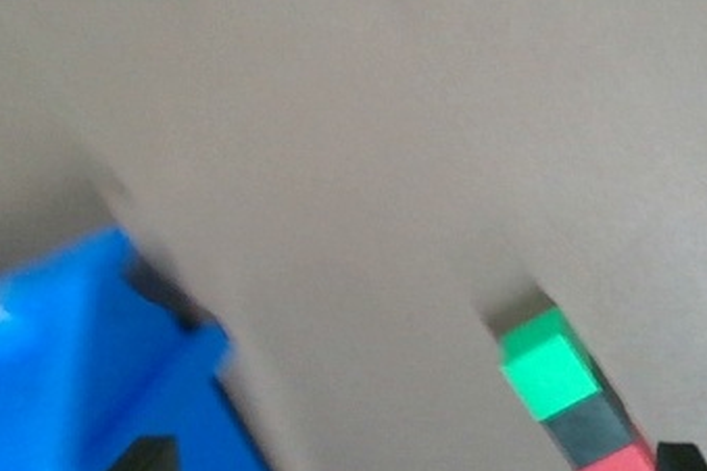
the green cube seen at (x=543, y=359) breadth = 3.8 cm
